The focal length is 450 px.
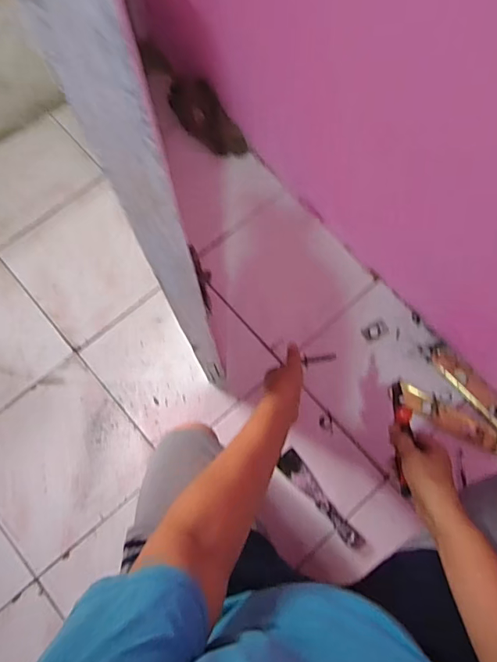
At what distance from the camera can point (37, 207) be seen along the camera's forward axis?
3.391ft

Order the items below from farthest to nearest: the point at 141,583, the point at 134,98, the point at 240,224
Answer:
the point at 240,224
the point at 141,583
the point at 134,98

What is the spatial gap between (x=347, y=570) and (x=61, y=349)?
705mm

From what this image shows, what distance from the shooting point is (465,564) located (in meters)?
0.482

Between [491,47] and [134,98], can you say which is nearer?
[134,98]

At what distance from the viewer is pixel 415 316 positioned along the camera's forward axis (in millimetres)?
942

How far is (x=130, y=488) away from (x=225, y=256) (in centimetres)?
51.5

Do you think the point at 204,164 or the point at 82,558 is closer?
the point at 82,558

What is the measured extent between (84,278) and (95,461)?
1.264 feet

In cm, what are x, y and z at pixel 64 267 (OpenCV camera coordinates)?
(-39.9, -13.7, 99.8)

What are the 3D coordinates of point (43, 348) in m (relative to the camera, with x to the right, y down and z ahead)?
(-0.422, 0.038, 0.942)

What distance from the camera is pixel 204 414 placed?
90.3 cm

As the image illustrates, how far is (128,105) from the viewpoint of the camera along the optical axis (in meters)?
0.237

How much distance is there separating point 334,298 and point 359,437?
0.290m

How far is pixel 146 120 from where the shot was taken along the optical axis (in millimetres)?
250

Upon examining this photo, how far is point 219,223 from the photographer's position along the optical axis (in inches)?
40.46

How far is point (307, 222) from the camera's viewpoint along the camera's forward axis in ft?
3.256

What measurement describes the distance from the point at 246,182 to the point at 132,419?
586 millimetres

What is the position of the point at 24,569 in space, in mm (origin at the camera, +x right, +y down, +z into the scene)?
(-409, 436, 822)

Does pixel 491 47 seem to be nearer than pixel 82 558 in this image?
Yes

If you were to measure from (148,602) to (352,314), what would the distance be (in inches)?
28.36

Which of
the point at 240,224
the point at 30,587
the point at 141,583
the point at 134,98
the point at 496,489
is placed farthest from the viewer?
the point at 240,224

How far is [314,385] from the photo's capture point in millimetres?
932
